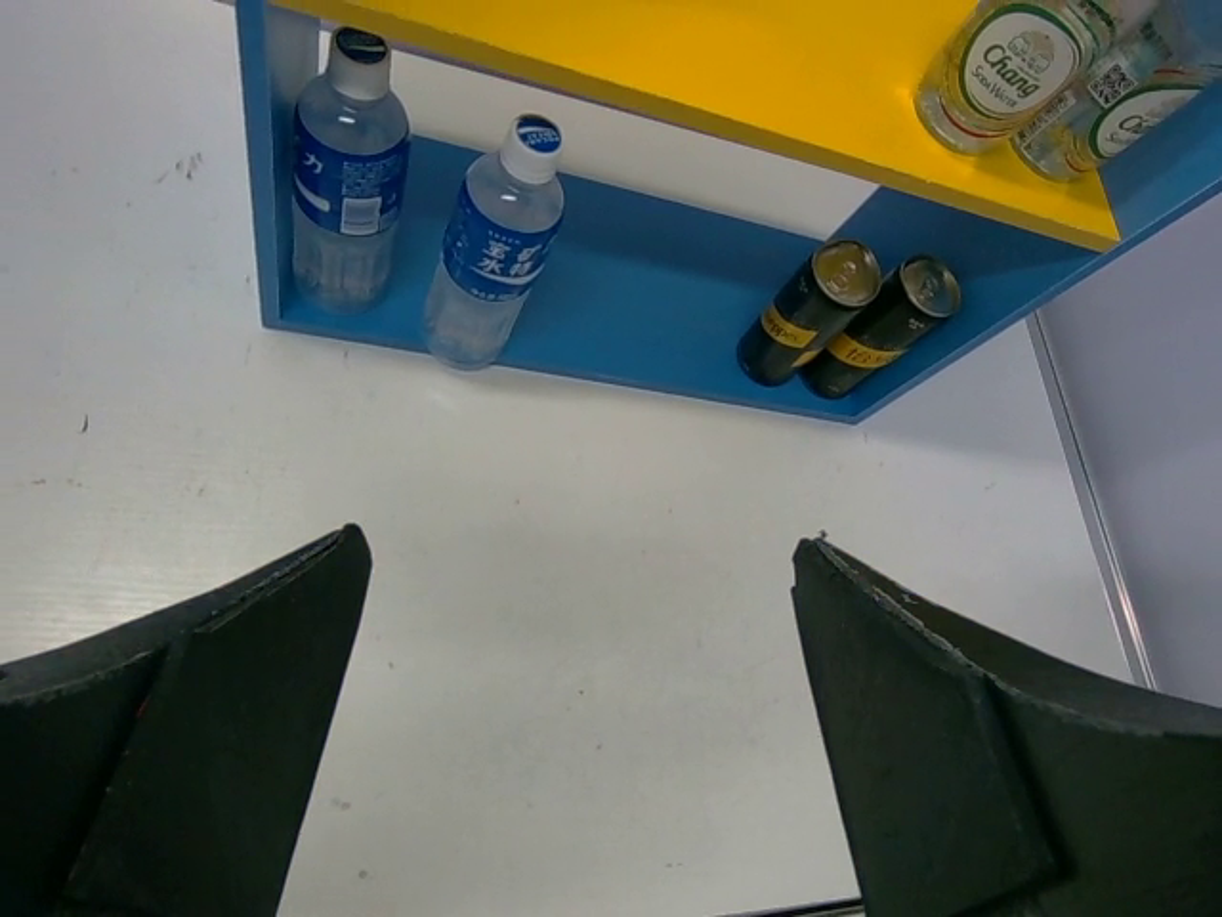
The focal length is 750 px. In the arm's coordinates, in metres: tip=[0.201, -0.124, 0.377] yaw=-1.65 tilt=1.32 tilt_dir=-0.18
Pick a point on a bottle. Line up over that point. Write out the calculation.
Bottle: at (350, 123)
Spot straight below the gripper: (370, 713)
Error right in the picture ≈ -0.071 m
Error up in the picture ≈ 0.278 m
Picture right, in the arm's axes = (cos(yaw), sin(yaw)) = (cos(-1.65), sin(-1.65)) = (-0.079, -0.997)
Picture up, in the arm's axes = (-sin(yaw), cos(yaw)) = (0.997, -0.079)
Move = error right · picture right + error up · picture up = -0.071 · (-0.079, -0.997) + 0.278 · (0.997, -0.079) = (0.283, 0.049) m
New position = tip + move = (0.201, -0.124) + (0.283, 0.049) = (0.484, -0.075) m
Distance to move = √(0.283² + 0.049²) = 0.287 m
Lined up before moving (within 0.02 m)? 0.287 ≥ 0.02, so no
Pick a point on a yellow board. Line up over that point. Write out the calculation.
Yellow board: at (808, 81)
Spot straight below the gripper: (370, 713)
Error right in the picture ≈ 0.151 m
Error up in the picture ≈ 0.306 m
Picture right, in the arm's axes = (cos(yaw), sin(yaw)) = (cos(-1.65), sin(-1.65)) = (-0.079, -0.997)
Picture up, in the arm's axes = (-sin(yaw), cos(yaw)) = (0.997, -0.079)
Move = error right · picture right + error up · picture up = 0.151 · (-0.079, -0.997) + 0.306 · (0.997, -0.079) = (0.293, -0.175) m
New position = tip + move = (0.201, -0.124) + (0.293, -0.175) = (0.494, -0.299) m
Distance to move = √(0.293² + (-0.175)²) = 0.341 m
Lined up before moving (within 0.02 m)? 0.341 ≥ 0.02, so no
